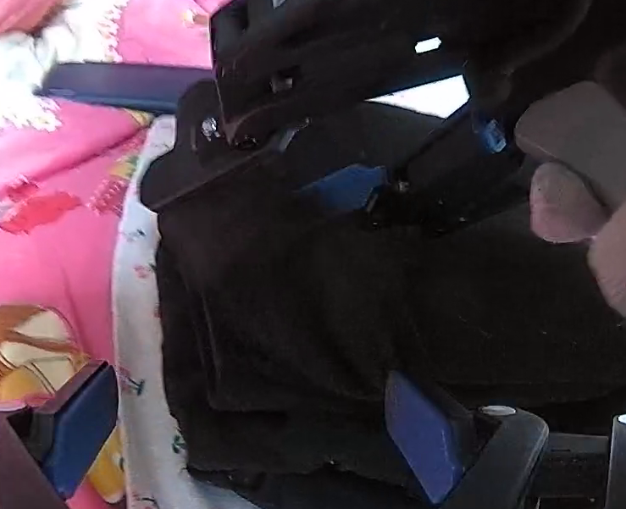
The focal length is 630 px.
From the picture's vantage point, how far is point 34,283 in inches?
11.43

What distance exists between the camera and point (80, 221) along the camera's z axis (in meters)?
0.34

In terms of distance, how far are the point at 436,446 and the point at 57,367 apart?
0.656ft

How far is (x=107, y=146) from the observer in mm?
460

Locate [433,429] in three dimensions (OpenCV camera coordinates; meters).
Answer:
(0.021, 0.030, 0.105)

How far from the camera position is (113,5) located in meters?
0.72

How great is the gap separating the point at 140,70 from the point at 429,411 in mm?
600

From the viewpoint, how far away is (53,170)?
1.341ft

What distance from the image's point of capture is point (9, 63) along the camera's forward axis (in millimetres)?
550

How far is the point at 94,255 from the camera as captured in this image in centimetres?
31.5

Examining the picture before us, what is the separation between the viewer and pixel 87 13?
0.71m

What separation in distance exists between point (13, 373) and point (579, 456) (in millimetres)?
235

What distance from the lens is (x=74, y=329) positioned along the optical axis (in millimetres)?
271

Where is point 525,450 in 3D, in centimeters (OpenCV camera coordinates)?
(3.1, 2.9, 8.6)

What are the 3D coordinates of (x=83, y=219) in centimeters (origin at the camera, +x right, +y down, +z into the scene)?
(-12.9, -1.9, 34.1)
